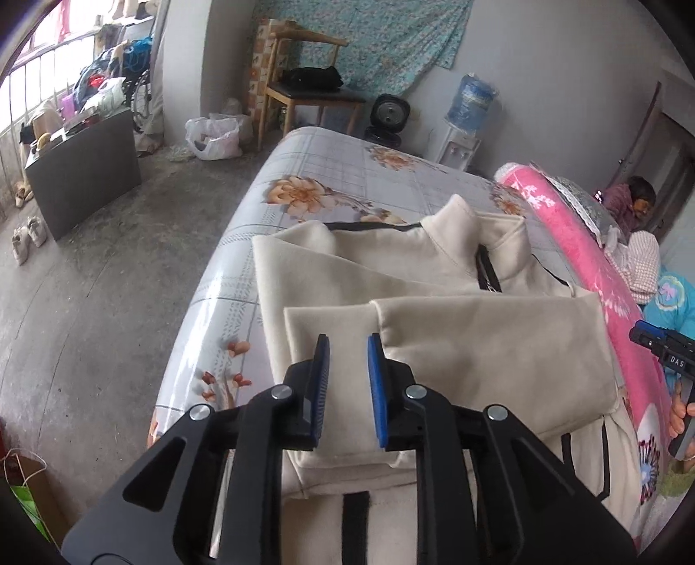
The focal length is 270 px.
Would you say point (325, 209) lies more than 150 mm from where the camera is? Yes.
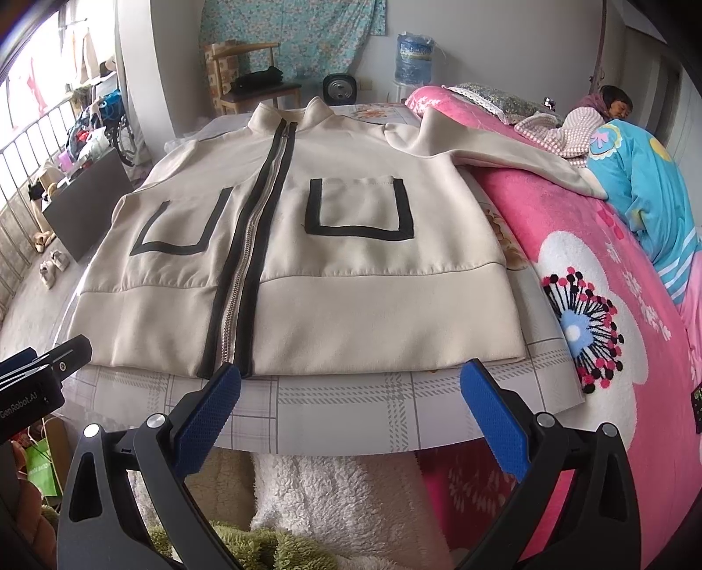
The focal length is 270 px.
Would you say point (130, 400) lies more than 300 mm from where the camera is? No.
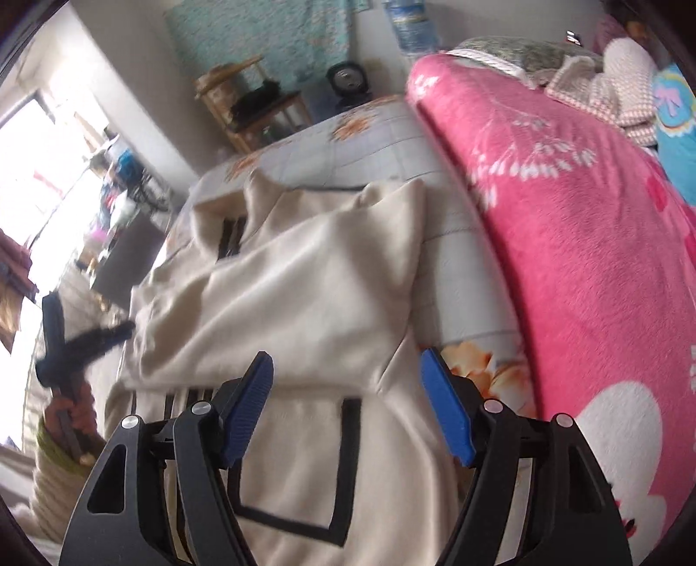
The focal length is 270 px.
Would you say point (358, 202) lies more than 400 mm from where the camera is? No.
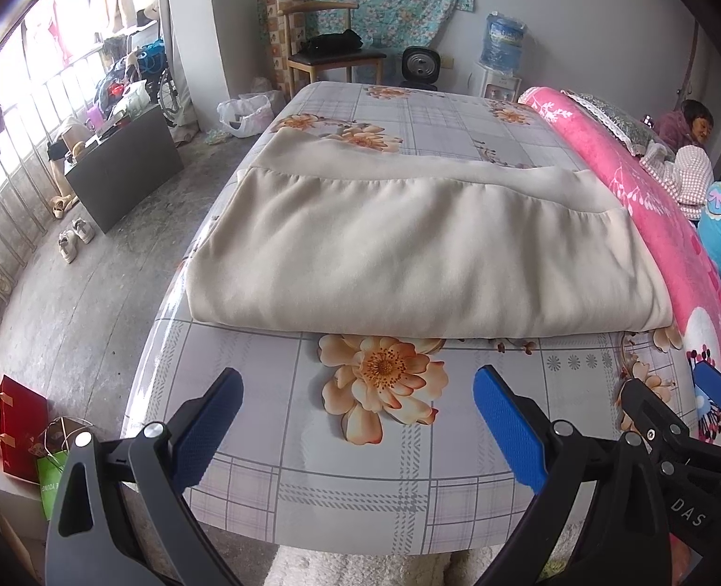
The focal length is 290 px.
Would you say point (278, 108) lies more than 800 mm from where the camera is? Yes.
